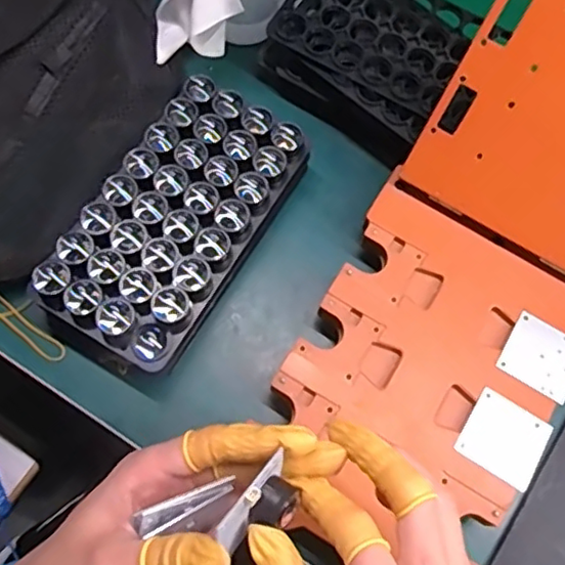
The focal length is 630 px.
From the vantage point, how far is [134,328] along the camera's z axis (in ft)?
1.274

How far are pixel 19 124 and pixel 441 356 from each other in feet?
1.113

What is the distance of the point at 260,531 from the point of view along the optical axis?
0.866ft

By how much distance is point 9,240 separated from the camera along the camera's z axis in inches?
17.46

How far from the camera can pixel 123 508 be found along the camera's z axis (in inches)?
11.30

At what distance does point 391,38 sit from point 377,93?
1.80 inches

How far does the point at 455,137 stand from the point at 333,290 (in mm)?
126

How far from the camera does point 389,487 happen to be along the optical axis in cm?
26.4

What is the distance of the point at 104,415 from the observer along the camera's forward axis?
425mm

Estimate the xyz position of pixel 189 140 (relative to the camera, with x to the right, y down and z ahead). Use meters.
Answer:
(-0.062, -0.095, 0.420)

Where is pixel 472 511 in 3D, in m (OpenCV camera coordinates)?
(0.112, 0.135, 0.371)

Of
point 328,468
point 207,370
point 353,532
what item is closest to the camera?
point 353,532

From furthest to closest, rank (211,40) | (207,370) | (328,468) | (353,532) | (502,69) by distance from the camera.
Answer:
1. (211,40)
2. (207,370)
3. (502,69)
4. (328,468)
5. (353,532)

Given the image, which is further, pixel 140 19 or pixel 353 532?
pixel 140 19

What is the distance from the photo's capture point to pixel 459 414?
0.389 m

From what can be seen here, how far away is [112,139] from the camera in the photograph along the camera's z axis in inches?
18.25

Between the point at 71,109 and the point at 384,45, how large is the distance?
23.6 cm

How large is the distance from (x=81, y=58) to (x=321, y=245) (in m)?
0.228

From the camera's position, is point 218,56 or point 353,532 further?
point 218,56

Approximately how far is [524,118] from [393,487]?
0.246 metres

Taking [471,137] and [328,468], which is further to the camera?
[471,137]

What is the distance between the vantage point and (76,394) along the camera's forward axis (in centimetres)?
42.9

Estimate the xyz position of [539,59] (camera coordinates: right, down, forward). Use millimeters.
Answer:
(153, -132, 369)
